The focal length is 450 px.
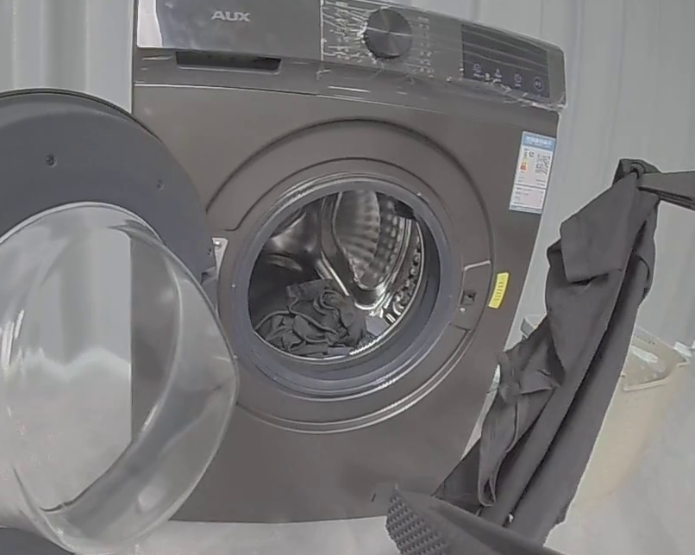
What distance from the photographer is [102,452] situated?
39.2cm

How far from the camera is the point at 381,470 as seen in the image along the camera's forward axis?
0.787 m

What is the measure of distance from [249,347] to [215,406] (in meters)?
0.205

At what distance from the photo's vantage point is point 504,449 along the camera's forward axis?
0.513 metres

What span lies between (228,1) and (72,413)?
47.4 cm

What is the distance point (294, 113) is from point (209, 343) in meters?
0.292

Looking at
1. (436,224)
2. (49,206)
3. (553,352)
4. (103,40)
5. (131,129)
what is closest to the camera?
(49,206)

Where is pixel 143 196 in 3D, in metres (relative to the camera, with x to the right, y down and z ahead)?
(-0.174, -0.073, 0.360)

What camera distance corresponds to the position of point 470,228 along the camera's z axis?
67.5 centimetres

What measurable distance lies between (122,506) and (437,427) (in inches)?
22.17

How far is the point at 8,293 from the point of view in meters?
0.227

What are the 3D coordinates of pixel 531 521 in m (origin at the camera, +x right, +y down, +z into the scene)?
(0.232, 0.275, 0.502)

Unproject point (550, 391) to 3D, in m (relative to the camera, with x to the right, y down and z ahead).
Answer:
(0.229, 0.121, 0.500)

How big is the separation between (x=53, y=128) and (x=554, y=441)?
579 millimetres

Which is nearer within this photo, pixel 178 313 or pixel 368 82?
pixel 178 313

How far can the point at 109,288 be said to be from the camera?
36.1 cm

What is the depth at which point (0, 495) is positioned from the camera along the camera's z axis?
0.215m

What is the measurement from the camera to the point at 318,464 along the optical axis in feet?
2.401

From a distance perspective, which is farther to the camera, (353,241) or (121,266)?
(353,241)

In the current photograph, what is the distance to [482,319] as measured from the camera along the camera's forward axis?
28.91 inches

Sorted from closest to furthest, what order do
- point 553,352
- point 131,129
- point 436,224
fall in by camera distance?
point 131,129 < point 553,352 < point 436,224

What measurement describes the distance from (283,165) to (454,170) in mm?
239

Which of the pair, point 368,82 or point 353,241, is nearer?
point 368,82
